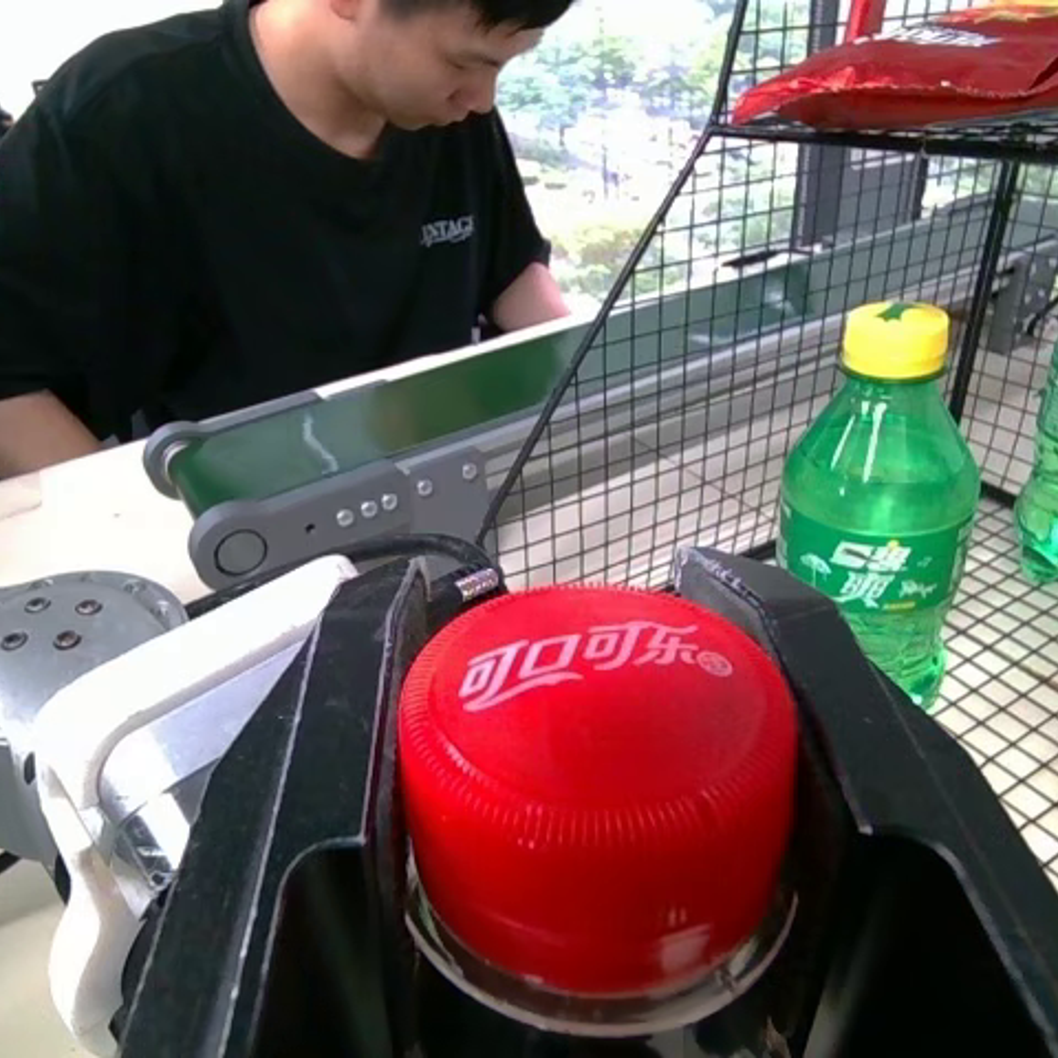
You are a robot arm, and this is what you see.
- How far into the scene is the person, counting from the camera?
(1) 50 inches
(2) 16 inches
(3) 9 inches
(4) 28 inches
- (4)
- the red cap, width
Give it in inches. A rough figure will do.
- 1 inch
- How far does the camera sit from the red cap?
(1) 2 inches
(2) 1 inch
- (1)
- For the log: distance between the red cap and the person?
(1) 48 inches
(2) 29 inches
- (2)
